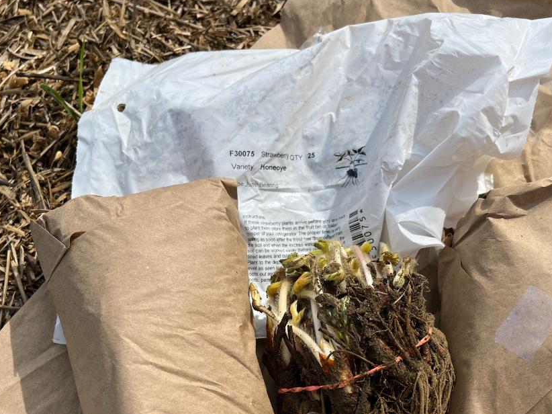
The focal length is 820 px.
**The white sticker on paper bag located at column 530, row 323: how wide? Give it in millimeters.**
25 mm

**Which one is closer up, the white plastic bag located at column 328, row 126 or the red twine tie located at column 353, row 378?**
the red twine tie

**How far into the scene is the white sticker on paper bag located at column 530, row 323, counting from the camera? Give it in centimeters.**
46.6 cm

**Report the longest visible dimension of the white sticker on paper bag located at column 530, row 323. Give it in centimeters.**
3.9 cm

